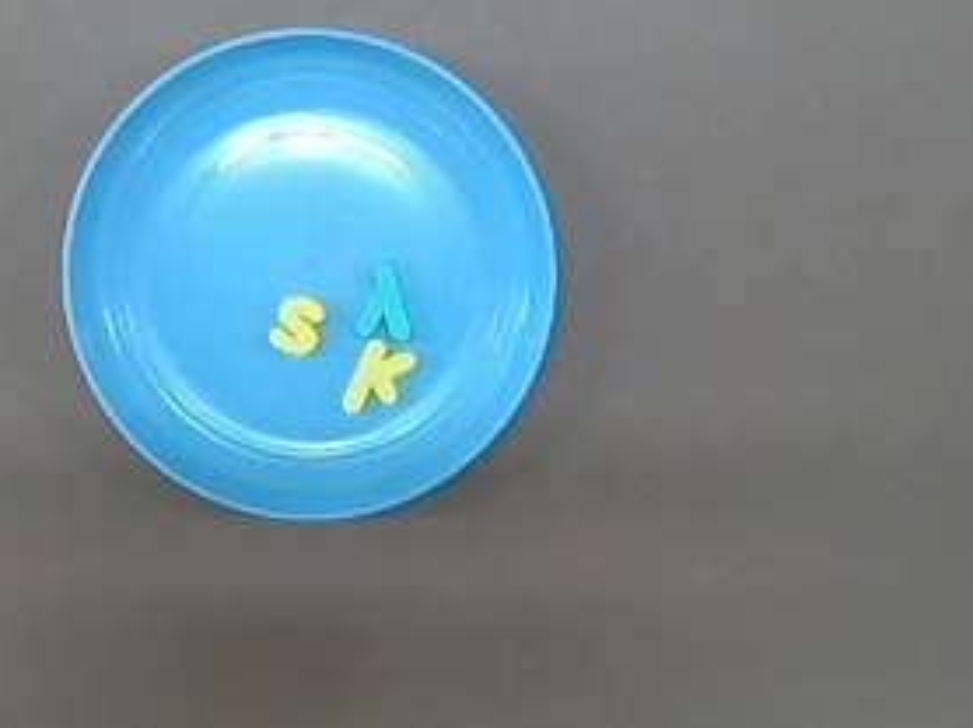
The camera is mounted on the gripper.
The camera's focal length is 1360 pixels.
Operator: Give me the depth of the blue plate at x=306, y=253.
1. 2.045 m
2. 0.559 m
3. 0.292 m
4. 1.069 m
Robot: 2
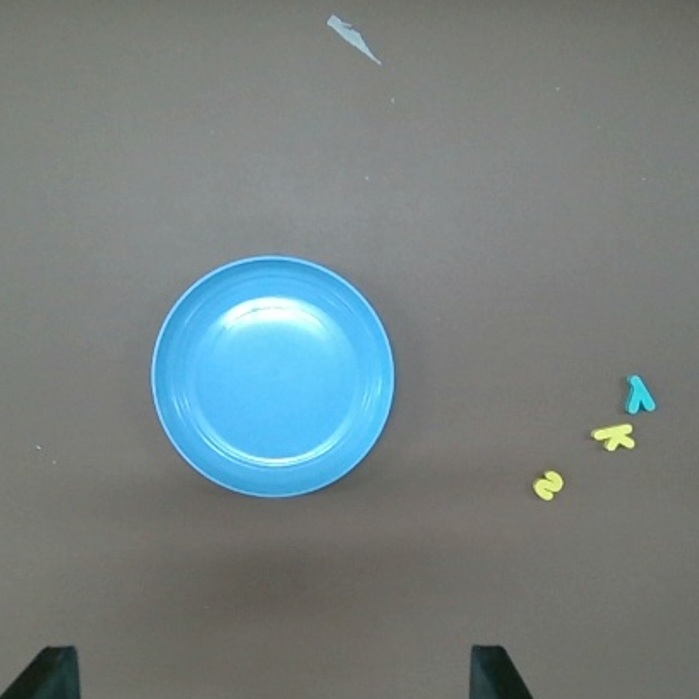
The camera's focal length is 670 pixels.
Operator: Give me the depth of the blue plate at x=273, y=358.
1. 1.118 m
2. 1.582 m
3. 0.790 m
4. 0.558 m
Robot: 4
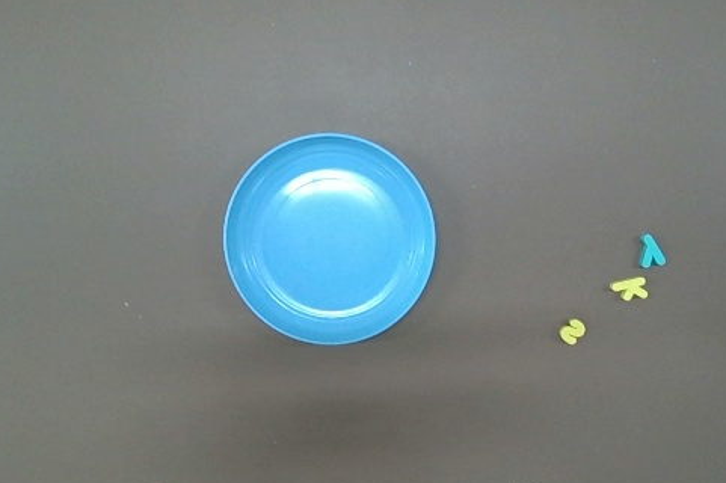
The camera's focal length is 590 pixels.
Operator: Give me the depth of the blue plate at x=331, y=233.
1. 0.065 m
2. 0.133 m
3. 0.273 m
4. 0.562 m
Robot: 4
